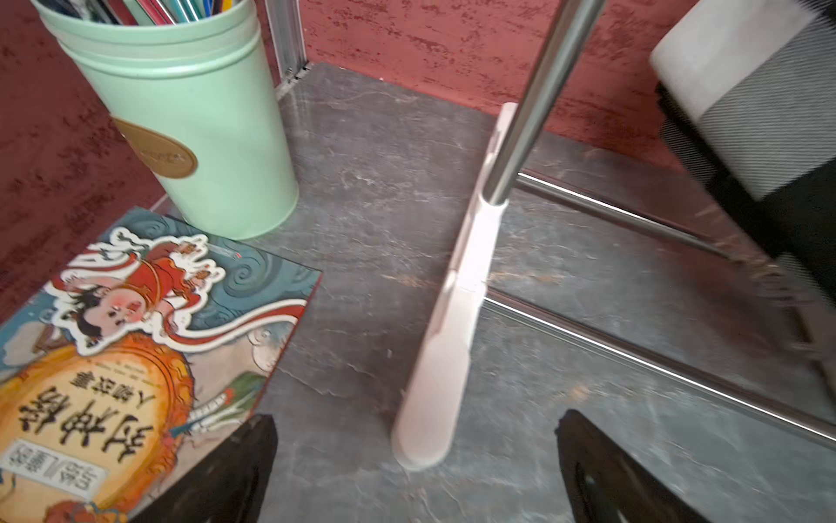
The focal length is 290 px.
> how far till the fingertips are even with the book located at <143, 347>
9.5 centimeters
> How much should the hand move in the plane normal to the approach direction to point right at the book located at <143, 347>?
18.9 centimeters to the left, 5.6 centimeters down
